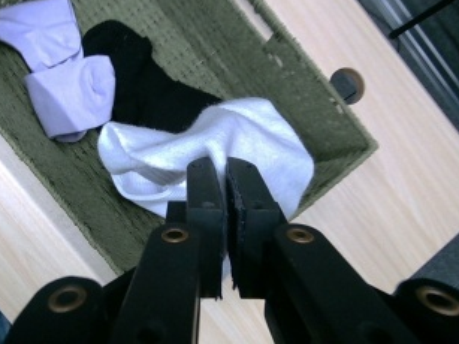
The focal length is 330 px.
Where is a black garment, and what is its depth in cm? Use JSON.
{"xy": [162, 105], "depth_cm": 39.0}
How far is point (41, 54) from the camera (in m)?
0.379
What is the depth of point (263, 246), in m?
0.079
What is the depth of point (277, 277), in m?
0.073
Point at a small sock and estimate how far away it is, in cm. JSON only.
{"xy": [71, 88], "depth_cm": 38.0}
